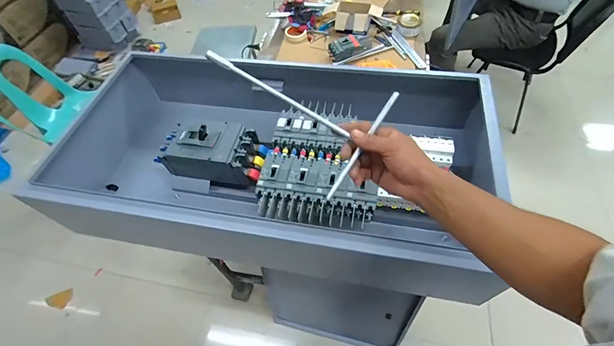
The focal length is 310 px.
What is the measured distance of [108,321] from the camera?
1855mm

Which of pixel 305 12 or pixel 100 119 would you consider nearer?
pixel 100 119

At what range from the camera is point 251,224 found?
66.3cm

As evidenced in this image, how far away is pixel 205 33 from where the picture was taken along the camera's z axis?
187.3 cm

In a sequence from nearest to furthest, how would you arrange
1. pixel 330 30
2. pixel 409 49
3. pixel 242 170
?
pixel 242 170, pixel 409 49, pixel 330 30

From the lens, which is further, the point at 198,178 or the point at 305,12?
the point at 305,12

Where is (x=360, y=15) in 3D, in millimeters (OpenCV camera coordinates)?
(227, -660, 1307)

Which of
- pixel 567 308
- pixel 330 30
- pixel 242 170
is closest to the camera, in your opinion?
pixel 567 308

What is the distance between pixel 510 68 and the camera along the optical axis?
62.11 inches

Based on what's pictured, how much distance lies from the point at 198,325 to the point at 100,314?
55.8cm

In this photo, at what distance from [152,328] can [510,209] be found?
2.152 meters

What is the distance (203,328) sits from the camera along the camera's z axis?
202.8cm

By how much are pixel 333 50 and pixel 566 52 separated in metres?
1.076

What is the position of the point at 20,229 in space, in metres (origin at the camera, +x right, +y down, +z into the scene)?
(-1.556, 0.305, 1.737)

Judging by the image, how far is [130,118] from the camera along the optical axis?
1124 mm

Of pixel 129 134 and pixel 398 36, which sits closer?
pixel 129 134

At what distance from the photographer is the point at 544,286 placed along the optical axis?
0.371 m

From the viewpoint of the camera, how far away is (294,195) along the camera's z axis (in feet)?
2.548

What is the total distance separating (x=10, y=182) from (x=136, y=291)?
2.994 feet

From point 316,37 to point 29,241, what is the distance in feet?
6.158

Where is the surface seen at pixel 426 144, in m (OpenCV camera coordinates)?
(0.313, -0.075, 0.813)

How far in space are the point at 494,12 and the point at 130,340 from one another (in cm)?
272.9

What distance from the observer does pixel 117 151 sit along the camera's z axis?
1073 millimetres
